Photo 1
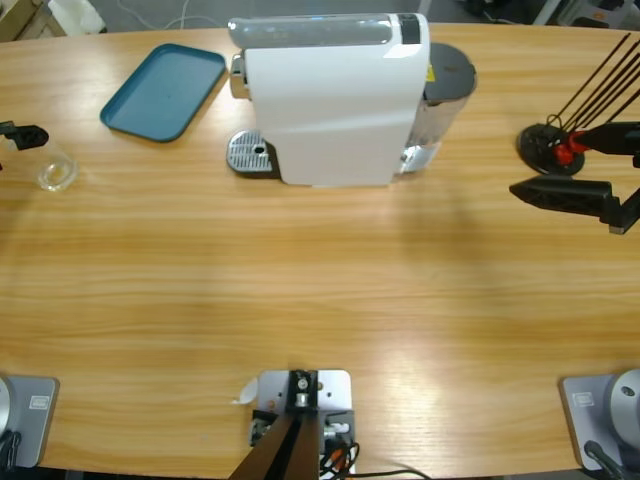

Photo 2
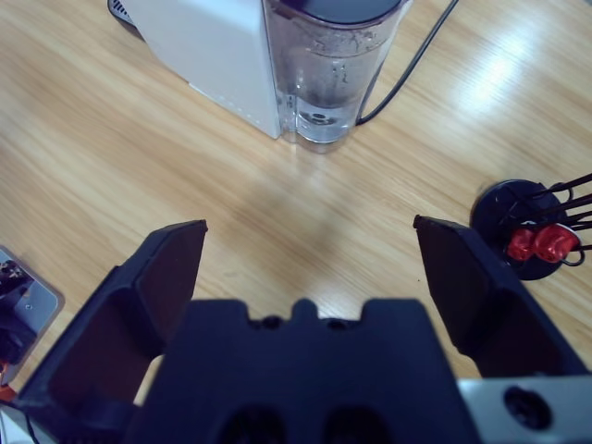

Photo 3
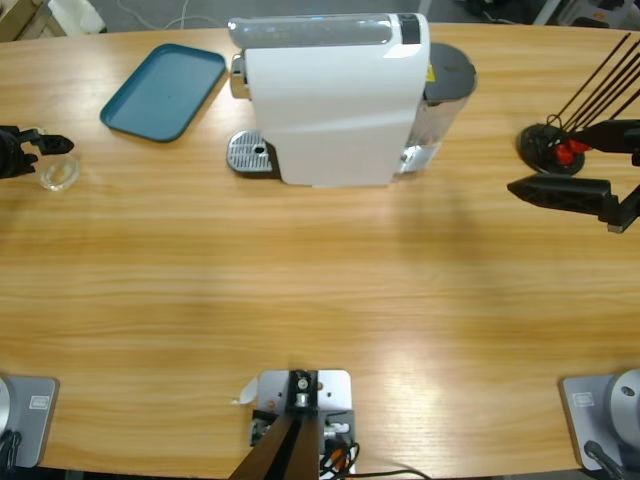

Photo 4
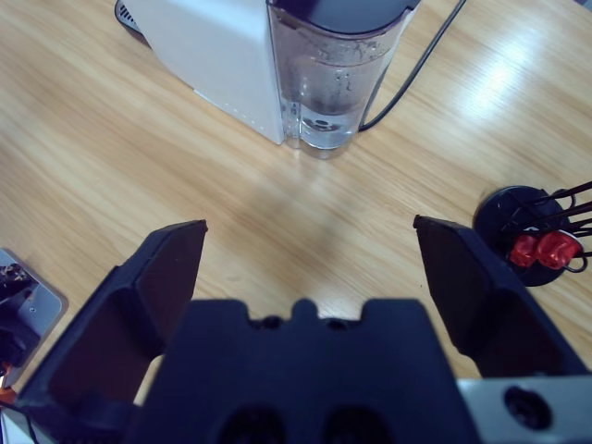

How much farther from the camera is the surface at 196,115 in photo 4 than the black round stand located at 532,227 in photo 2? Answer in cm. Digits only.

6.6

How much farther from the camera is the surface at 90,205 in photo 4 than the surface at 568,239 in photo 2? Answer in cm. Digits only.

8.2

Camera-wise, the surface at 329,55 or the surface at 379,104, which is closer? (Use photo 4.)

surface at 329,55

